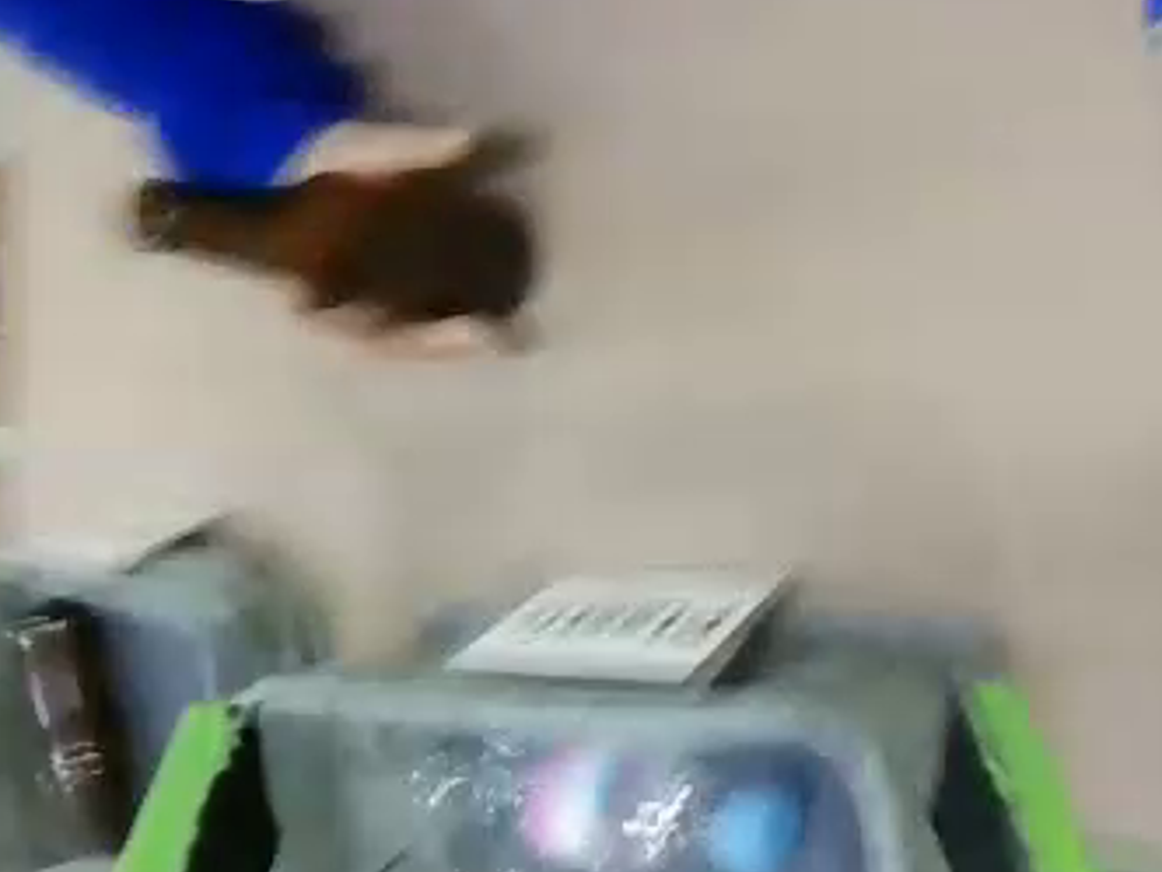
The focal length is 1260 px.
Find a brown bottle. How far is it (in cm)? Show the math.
Position in the image: (414, 246)
Edge pixels: (331, 177), (337, 307)
Apparent size = sqrt((337 - 331)**2 + (307 - 177)**2) = 130 px
Actual size ~ 5.1 cm
Depth = focal length * actual size / apparent size = 1260 * 5.1 / 130 = 49.4 cm
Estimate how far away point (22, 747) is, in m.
0.734
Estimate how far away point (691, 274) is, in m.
0.504
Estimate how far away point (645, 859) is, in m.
0.486
